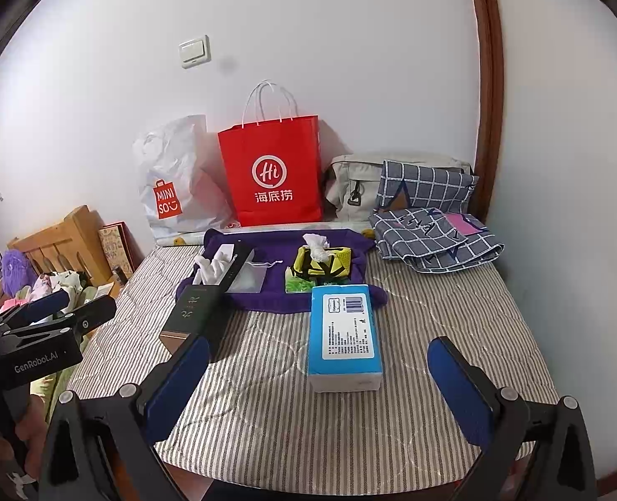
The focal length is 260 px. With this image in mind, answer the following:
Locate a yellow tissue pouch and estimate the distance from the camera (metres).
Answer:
(322,261), 0.450 metres

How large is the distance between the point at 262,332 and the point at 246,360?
0.060 metres

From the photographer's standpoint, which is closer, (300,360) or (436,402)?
(436,402)

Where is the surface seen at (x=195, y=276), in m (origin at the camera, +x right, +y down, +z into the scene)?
(-0.228, 0.050, 0.482)

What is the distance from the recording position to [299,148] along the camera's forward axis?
562 millimetres

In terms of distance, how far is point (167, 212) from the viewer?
1.999 feet

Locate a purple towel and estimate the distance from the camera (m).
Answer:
(280, 240), 0.596 m

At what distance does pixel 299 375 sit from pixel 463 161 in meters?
0.722

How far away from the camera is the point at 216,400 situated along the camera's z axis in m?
0.308

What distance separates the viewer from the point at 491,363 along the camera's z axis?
0.970 ft

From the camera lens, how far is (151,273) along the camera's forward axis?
0.579 meters

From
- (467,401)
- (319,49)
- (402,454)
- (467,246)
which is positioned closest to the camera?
(467,401)

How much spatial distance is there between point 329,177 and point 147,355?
1.930 ft

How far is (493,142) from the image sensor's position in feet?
1.792

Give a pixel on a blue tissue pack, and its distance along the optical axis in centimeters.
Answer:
(345, 338), 31.4 centimeters

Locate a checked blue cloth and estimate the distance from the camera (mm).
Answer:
(435, 238), 502 mm

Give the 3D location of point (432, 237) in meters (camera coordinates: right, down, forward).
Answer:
(0.265, -0.031, 0.505)

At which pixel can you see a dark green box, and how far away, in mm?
(192, 313), 367 mm

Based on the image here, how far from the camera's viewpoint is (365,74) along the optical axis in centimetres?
54.1

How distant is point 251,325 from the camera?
1.389 feet

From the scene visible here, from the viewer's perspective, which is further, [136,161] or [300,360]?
[136,161]

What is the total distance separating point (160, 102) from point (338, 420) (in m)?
0.882
